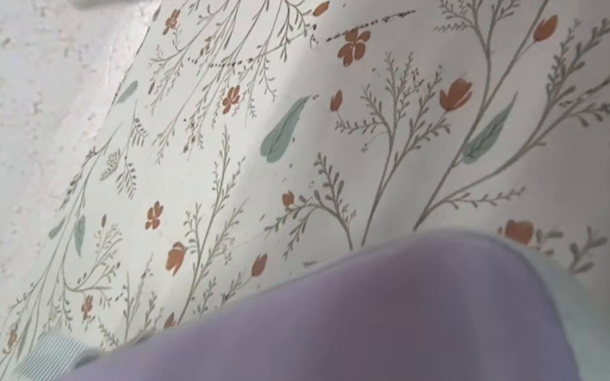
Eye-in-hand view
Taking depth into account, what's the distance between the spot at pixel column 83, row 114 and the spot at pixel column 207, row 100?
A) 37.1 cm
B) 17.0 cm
B) 17.0 cm
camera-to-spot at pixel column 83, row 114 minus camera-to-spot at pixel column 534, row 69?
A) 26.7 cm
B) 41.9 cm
A) 26.7 cm
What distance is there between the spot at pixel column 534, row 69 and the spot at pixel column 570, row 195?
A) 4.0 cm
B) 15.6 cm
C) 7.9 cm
A) 4.0 cm
